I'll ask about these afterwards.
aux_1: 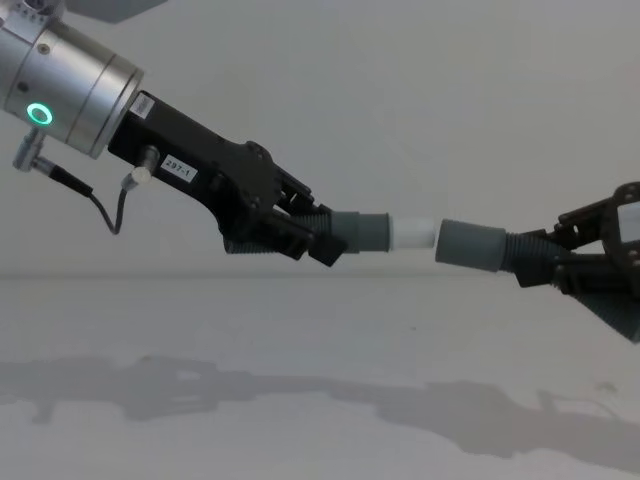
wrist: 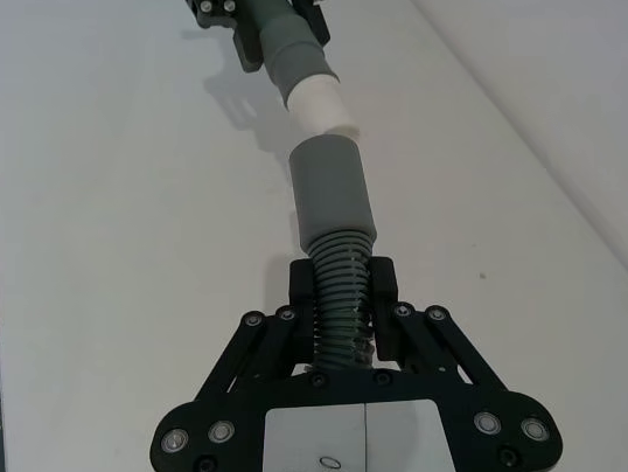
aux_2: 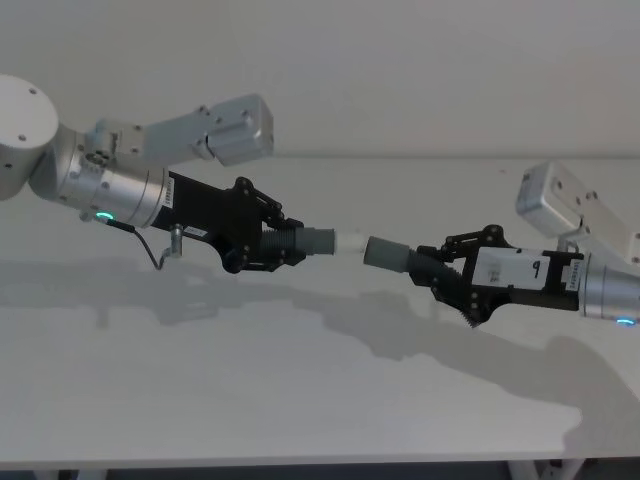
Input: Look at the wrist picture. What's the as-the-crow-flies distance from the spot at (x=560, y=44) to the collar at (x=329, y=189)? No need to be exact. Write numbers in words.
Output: fourteen inches
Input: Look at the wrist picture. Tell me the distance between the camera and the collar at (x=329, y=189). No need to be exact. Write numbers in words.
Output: seven inches
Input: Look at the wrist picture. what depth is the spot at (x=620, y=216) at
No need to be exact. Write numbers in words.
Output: fifteen inches
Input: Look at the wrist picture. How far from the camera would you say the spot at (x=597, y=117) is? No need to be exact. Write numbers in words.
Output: sixteen inches
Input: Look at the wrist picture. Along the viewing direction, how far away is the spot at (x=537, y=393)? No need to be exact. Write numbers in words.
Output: twelve inches
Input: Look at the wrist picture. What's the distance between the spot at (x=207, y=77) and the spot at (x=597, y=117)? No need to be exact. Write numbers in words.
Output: fourteen inches
